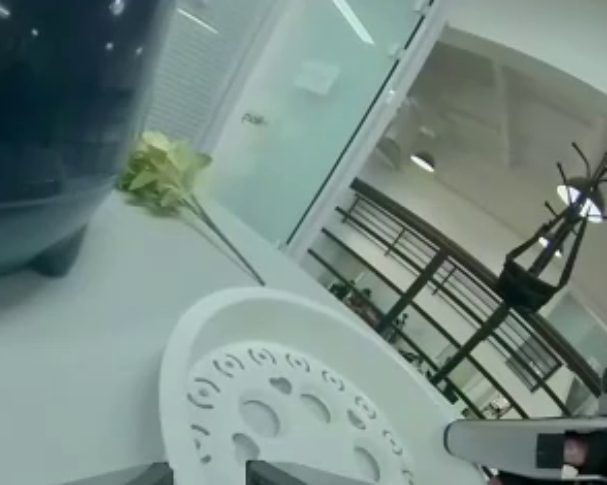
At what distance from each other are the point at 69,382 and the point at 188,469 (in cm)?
7.8

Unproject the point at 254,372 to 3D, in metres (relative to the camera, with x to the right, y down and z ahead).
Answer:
(-0.026, 0.076, 0.171)

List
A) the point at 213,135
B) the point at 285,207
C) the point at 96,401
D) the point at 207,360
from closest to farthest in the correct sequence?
1. the point at 96,401
2. the point at 207,360
3. the point at 213,135
4. the point at 285,207

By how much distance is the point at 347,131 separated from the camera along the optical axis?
1952 mm

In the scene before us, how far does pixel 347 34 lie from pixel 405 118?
3.713 metres

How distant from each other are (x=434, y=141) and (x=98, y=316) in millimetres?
6067

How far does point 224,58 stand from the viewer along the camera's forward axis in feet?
3.641

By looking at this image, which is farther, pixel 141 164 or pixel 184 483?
pixel 141 164

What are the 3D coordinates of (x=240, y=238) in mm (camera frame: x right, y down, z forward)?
(-87, -7, 436)

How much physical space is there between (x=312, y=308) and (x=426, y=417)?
11.6cm

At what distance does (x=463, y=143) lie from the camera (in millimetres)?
5091

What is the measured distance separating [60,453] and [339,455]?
0.153 m

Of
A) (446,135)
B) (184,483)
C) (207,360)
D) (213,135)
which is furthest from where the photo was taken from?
(446,135)

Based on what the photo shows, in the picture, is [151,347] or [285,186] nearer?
[151,347]

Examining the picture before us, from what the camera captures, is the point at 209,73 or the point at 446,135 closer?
the point at 209,73

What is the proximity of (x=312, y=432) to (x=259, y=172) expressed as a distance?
7.322 ft

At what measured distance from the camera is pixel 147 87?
0.166m

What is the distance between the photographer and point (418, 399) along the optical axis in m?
0.214

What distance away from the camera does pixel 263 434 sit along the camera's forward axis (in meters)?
0.144

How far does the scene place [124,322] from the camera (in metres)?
0.167

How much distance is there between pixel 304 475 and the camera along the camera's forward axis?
86 millimetres

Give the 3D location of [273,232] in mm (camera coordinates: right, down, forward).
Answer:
(-202, -74, 2191)

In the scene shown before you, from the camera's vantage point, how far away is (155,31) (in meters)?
0.142
